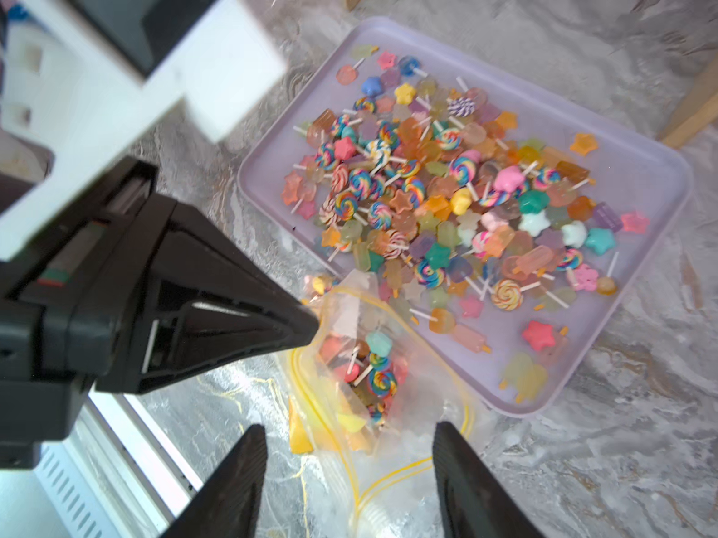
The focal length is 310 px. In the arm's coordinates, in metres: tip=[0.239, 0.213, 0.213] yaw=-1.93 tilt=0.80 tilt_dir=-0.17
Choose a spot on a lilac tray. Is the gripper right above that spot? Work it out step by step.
Lilac tray: pixel (642, 174)
Going straight down, the gripper lands at: (383, 400)
Gap right in the image ~ 0.243 m
Gap up in the image ~ 0.186 m
Image right, in the arm's axes = (cos(yaw), sin(yaw)) = (cos(-1.93), sin(-1.93)) = (-0.352, -0.936)
Image up, in the arm's axes = (-sin(yaw), cos(yaw)) = (0.936, -0.352)
Move = gap right * image right + gap up * image up = 0.243 * (-0.352, -0.936) + 0.186 * (0.936, -0.352) = (0.089, -0.293) m
Target = tip + move = (0.239, 0.213) + (0.089, -0.293) = (0.328, -0.080) m
Length of the move = sqrt(0.089**2 + (-0.293)**2) = 0.306 m
Lined up (within 0.02 m)? 0.306 >= 0.02, so no
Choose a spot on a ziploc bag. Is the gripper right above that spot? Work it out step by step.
Ziploc bag: pixel (370, 435)
Going straight down, the gripper lands at: (383, 400)
Gap right in the image ~ -0.011 m
Gap up in the image ~ -0.023 m
Image right, in the arm's axes = (cos(yaw), sin(yaw)) = (cos(-1.93), sin(-1.93)) = (-0.352, -0.936)
Image up, in the arm's axes = (-sin(yaw), cos(yaw)) = (0.936, -0.352)
Move = gap right * image right + gap up * image up = -0.011 * (-0.352, -0.936) + (-0.023) * (0.936, -0.352) = (-0.018, 0.018) m
Target = tip + move = (0.239, 0.213) + (-0.018, 0.018) = (0.221, 0.231) m
Length of the move = sqrt((-0.018)**2 + 0.018**2) = 0.025 m
Lined up (within 0.02 m)? 0.025 >= 0.02, so no
